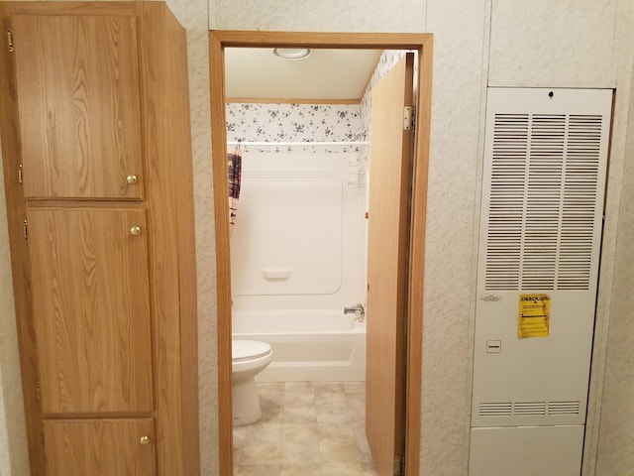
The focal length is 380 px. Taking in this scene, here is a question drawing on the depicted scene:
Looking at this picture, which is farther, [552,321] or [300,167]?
[300,167]

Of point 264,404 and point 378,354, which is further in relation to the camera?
point 264,404

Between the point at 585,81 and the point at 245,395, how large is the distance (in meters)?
2.57

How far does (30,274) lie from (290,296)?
8.77 ft

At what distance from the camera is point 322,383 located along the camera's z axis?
3.25 meters

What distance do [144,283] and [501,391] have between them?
1.54 metres

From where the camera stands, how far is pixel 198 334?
1.60 meters

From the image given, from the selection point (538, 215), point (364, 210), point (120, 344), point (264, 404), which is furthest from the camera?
point (364, 210)

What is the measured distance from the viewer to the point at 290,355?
130 inches

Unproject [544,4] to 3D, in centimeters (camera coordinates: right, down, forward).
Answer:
(90, -92, 151)

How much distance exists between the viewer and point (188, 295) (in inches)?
57.2

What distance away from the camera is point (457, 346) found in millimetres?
1663

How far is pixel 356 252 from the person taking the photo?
12.5 feet

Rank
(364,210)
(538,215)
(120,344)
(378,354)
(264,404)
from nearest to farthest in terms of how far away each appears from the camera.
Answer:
(120,344) < (538,215) < (378,354) < (264,404) < (364,210)

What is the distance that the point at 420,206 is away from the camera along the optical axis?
1.59 m

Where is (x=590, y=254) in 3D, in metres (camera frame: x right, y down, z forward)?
(1.17, 0.07, 1.64)

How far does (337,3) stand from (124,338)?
57.8 inches

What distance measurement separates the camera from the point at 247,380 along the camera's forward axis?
2.65 m

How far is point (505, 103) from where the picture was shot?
61.2 inches

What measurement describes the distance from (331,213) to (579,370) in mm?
2458

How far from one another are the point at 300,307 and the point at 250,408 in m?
1.33

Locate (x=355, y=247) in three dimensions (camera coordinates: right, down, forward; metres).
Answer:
(0.38, 0.09, 3.81)

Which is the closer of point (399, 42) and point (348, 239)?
point (399, 42)
